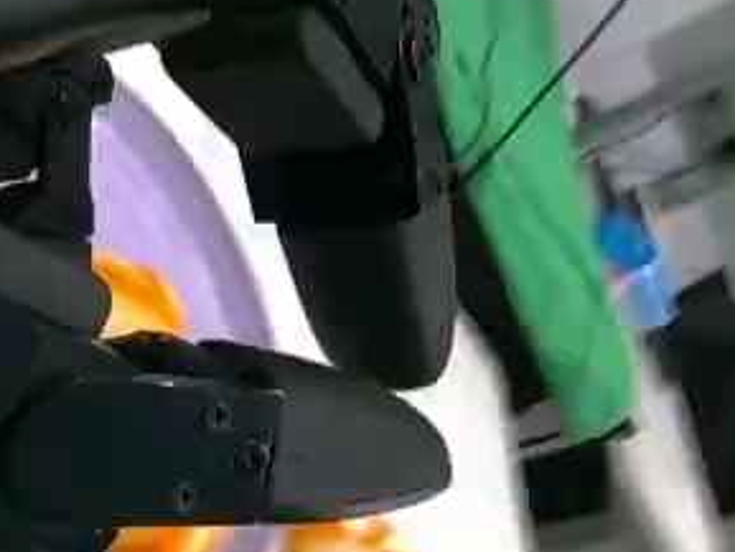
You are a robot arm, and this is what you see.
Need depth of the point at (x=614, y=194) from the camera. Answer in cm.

Around 161.0 centimetres

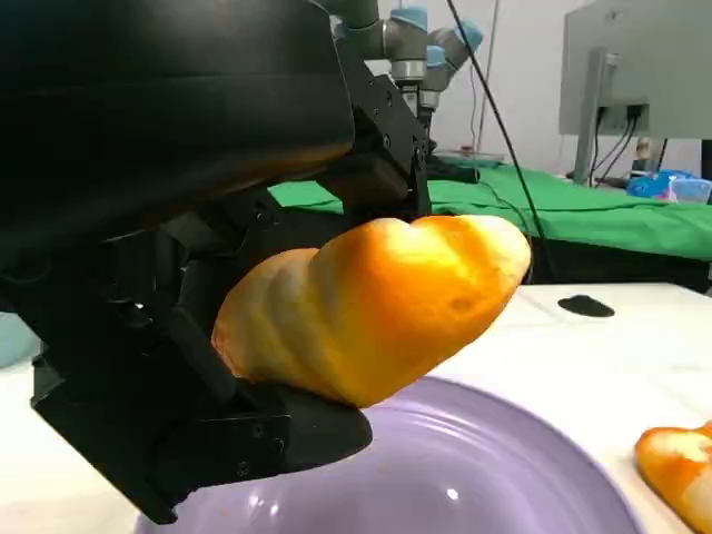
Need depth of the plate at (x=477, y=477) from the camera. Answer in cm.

Around 22.6 centimetres

